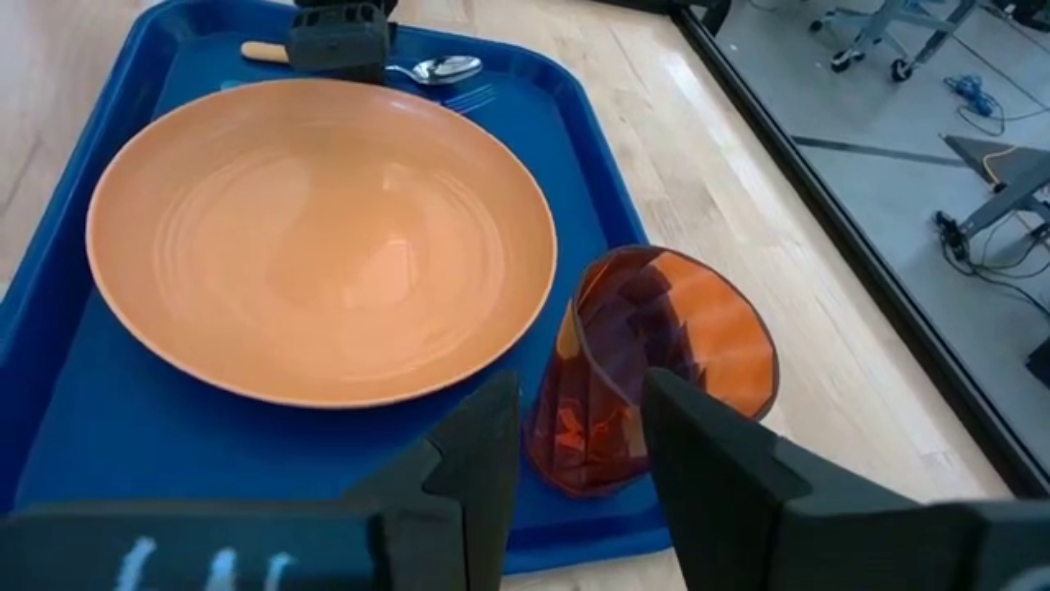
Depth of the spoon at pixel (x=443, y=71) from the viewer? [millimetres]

About 452 millimetres.

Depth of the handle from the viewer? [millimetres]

About 415 millimetres.

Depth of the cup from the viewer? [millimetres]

About 237 millimetres.

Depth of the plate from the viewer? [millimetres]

About 319 millimetres.

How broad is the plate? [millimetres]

About 233 millimetres.

